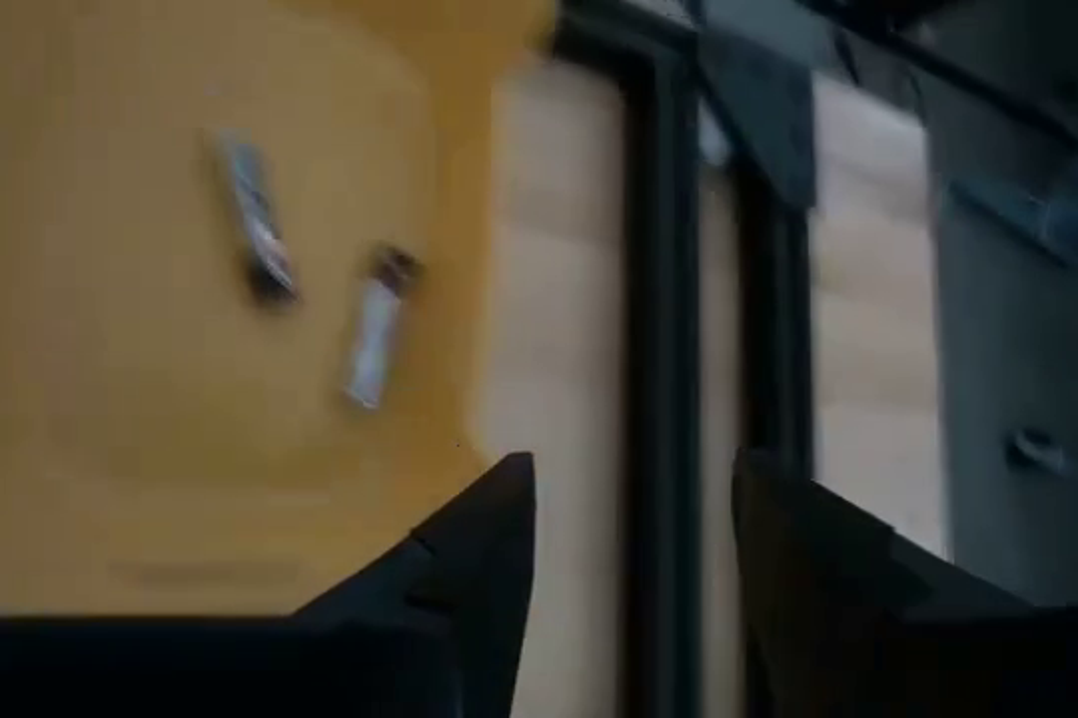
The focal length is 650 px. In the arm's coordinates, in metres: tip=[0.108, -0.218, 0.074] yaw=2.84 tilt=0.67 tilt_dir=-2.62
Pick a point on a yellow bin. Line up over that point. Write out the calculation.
Yellow bin: at (158, 300)
Going straight down, the gripper lands at: (454, 458)
Offset right in the image ≈ -0.075 m
Offset up in the image ≈ 0.039 m
Image right, in the arm's axes = (cos(yaw), sin(yaw)) = (cos(2.84), sin(2.84)) = (-0.955, 0.297)
Image up, in the arm's axes = (-sin(yaw), cos(yaw)) = (-0.297, -0.955)
Move = offset right × image right + offset up × image up = -0.075 × (-0.955, 0.297) + 0.039 × (-0.297, -0.955) = (0.060, -0.060) m
Target = tip + move = (0.108, -0.218) + (0.060, -0.060) = (0.168, -0.278) m
Distance to move = √(0.060² + (-0.060)²) = 0.085 m
Lined up before moving (within 0.02 m)? 0.085 ≥ 0.02, so no
